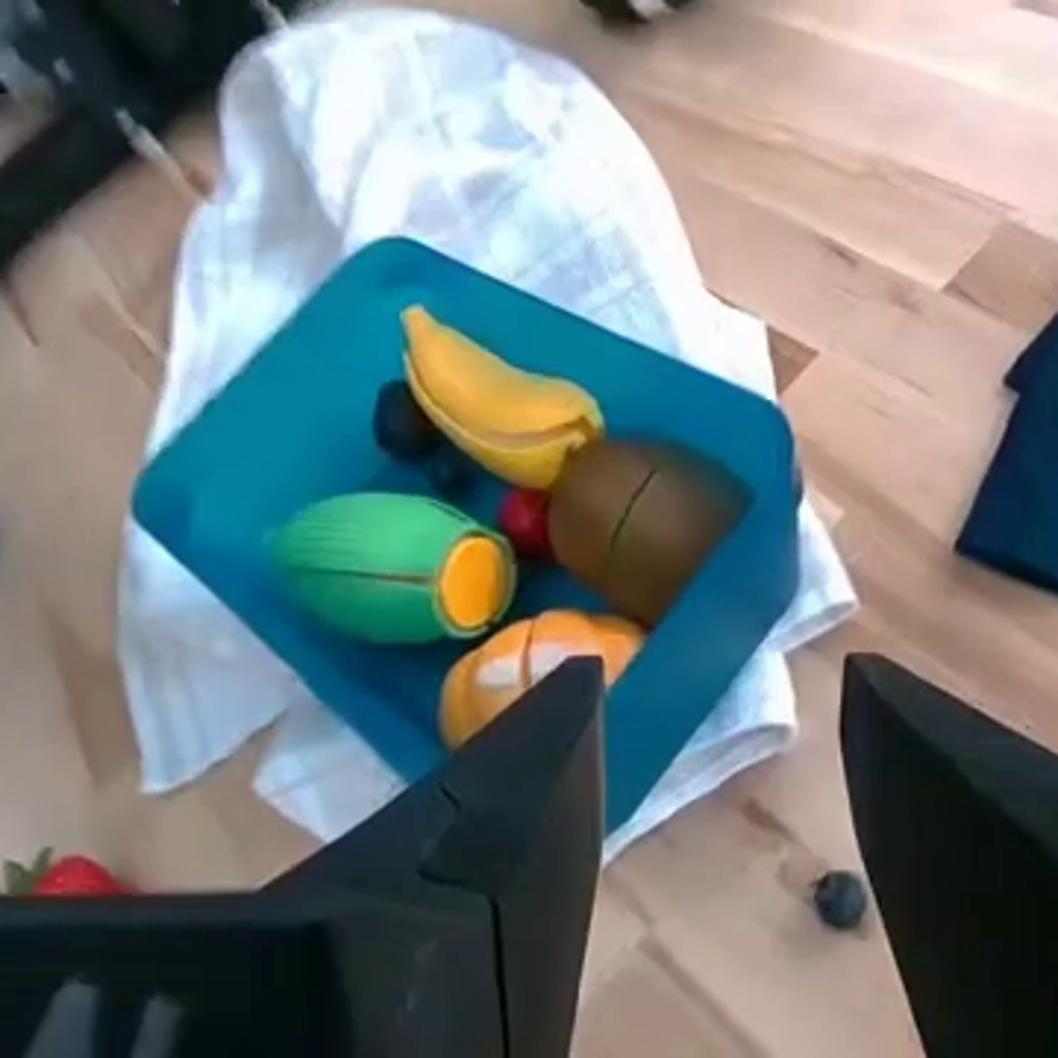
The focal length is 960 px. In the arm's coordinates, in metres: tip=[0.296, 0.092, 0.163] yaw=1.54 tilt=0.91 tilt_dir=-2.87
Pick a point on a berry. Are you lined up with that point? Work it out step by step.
Berry: pixel (841, 900)
Spot straight below the gripper: (919, 896)
Gap right in the picture ≈ -0.019 m
Gap up in the picture ≈ -0.001 m
Picture right, in the arm's axes = (cos(yaw), sin(yaw)) = (cos(1.54), sin(1.54)) = (0.031, 1.000)
Picture up, in the arm's axes = (-sin(yaw), cos(yaw)) = (-1.000, 0.031)
Move = gap right × picture right + gap up × picture up = -0.019 × (0.031, 1.000) + (-0.001) × (-1.000, 0.031) = (0.000, -0.019) m
Goal = tip + move = (0.296, 0.092) + (0.000, -0.019) = (0.296, 0.073) m
Distance to move = √(0.000² + (-0.019)²) = 0.019 m
Lined up (within 0.02 m)? 0.019 < 0.02, so yes
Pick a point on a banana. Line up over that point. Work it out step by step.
Banana: pixel (492, 398)
Spot straight below the gripper: (919, 896)
Gap right in the picture ≈ -0.111 m
Gap up in the picture ≈ 0.153 m
Picture right, in the arm's axes = (cos(yaw), sin(yaw)) = (cos(1.54), sin(1.54)) = (0.031, 1.000)
Picture up, in the arm's axes = (-sin(yaw), cos(yaw)) = (-1.000, 0.031)
Move = gap right × picture right + gap up × picture up = -0.111 × (0.031, 1.000) + 0.153 × (-1.000, 0.031) = (-0.156, -0.106) m
Goal = tip + move = (0.296, 0.092) + (-0.156, -0.106) = (0.140, -0.014) m
Distance to move = √((-0.156)² + (-0.106)²) = 0.189 m
Lined up to begin with (within 0.02 m)? 0.189 ≥ 0.02, so no
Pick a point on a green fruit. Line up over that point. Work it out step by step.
Green fruit: pixel (386, 565)
Spot straight below the gripper: (919, 896)
Gap right in the picture ≈ -0.134 m
Gap up in the picture ≈ 0.089 m
Picture right, in the arm's axes = (cos(yaw), sin(yaw)) = (cos(1.54), sin(1.54)) = (0.031, 1.000)
Picture up, in the arm's axes = (-sin(yaw), cos(yaw)) = (-1.000, 0.031)
Move = gap right × picture right + gap up × picture up = -0.134 × (0.031, 1.000) + 0.089 × (-1.000, 0.031) = (-0.093, -0.131) m
Goal = tip + move = (0.296, 0.092) + (-0.093, -0.131) = (0.203, -0.039) m
Distance to move = √((-0.093)² + (-0.131)²) = 0.161 m
Lined up to begin with (within 0.02 m)? 0.161 ≥ 0.02, so no
